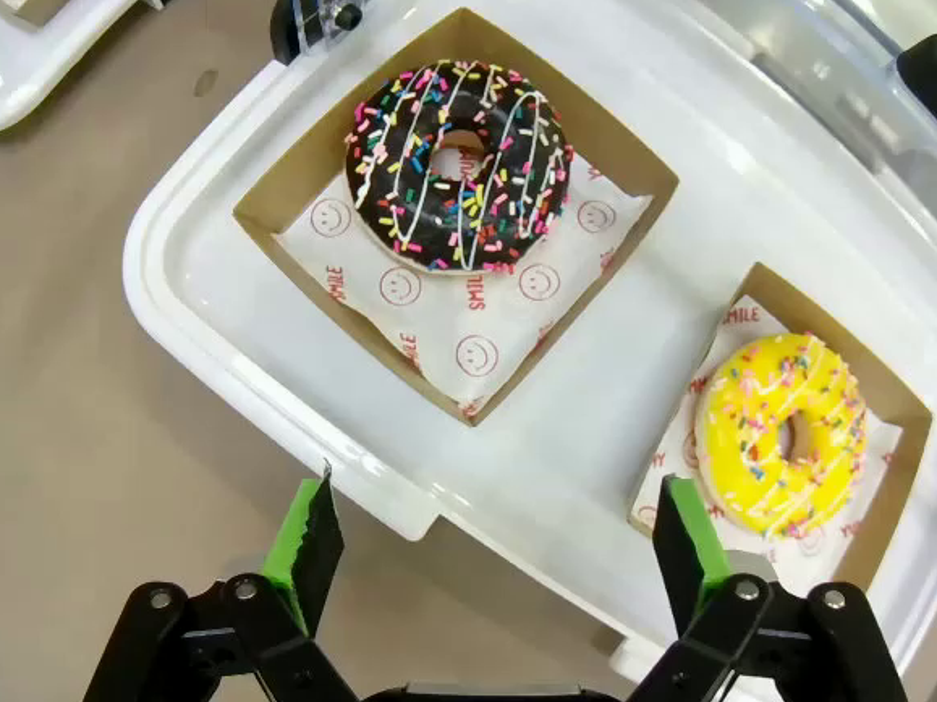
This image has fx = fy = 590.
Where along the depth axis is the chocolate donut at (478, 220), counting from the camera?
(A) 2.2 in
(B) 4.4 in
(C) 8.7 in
C
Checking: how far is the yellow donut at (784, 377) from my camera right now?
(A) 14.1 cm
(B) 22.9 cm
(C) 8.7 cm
B
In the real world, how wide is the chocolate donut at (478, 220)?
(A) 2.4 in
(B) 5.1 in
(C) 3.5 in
C
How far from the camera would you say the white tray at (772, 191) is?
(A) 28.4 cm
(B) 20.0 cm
A
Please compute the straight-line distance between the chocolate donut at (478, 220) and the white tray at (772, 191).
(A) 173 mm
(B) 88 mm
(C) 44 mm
A
